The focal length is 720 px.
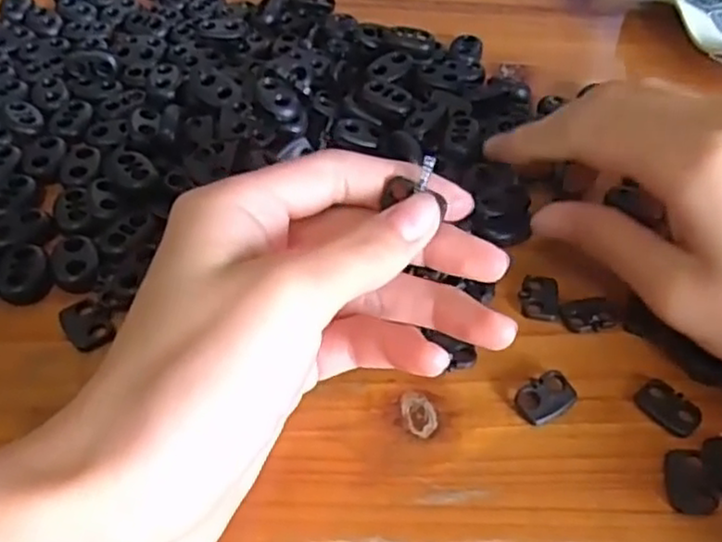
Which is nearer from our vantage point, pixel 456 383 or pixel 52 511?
pixel 52 511

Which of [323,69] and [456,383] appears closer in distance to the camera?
[456,383]

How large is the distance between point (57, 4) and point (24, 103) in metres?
0.083

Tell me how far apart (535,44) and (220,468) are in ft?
0.886

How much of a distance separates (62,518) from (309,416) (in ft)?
0.271

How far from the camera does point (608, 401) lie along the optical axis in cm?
21.3

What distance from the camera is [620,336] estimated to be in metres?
0.229

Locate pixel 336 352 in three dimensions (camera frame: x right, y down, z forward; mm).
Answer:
(-7, 22, 199)

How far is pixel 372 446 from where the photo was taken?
203 millimetres

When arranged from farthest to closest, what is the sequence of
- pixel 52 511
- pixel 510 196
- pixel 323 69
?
pixel 323 69 → pixel 510 196 → pixel 52 511

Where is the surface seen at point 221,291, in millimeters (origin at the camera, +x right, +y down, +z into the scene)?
(-30, 5, 158)

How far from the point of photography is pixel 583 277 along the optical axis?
0.243 metres

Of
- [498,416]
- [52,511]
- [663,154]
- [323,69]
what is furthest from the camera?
[323,69]

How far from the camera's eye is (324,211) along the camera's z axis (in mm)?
203

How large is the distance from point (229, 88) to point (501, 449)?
0.169 metres

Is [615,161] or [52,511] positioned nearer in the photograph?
[52,511]

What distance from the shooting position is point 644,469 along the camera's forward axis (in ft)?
0.653

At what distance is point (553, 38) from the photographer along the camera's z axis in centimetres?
34.9

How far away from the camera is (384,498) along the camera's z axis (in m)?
0.193

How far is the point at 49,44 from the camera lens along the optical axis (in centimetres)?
32.5

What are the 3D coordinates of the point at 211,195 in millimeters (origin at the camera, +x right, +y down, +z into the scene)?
(-36, -18, 178)

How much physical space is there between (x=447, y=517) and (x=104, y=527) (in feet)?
0.292

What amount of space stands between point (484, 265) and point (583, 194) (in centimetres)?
7.8
